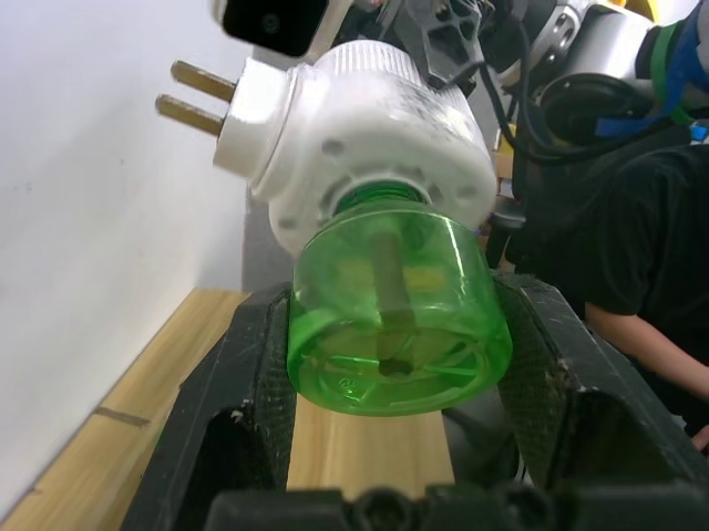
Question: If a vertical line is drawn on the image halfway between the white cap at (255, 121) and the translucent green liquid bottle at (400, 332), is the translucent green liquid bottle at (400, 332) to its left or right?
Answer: Right.

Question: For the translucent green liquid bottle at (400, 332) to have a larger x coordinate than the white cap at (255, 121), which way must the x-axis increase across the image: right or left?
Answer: Right.

